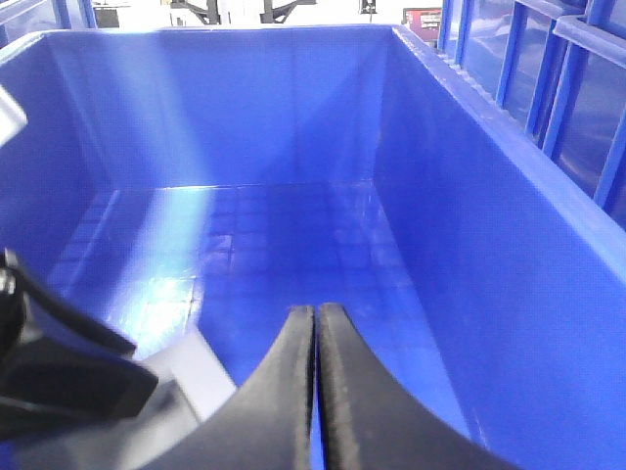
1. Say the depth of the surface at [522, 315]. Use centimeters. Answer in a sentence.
In camera coordinates, the surface at [522, 315] has a depth of 22.7 cm.
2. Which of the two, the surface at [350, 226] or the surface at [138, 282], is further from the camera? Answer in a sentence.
Looking at the surface at [350, 226] and the surface at [138, 282], the one further back is the surface at [350, 226].
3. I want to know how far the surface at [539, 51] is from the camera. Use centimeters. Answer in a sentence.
The surface at [539, 51] has a depth from the camera of 59.5 cm.
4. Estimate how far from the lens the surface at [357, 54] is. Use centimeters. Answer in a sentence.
The z-distance from the camera to the surface at [357, 54] is 47.2 cm.
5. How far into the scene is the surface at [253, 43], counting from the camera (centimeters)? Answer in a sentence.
The distance from the camera to the surface at [253, 43] is 46.2 cm.
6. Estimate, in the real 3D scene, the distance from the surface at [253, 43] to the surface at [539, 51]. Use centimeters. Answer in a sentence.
The actual distance between the surface at [253, 43] and the surface at [539, 51] is close to 36.1 cm.
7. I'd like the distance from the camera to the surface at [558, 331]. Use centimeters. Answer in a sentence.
In this image, the depth of the surface at [558, 331] is roughly 19.8 cm.
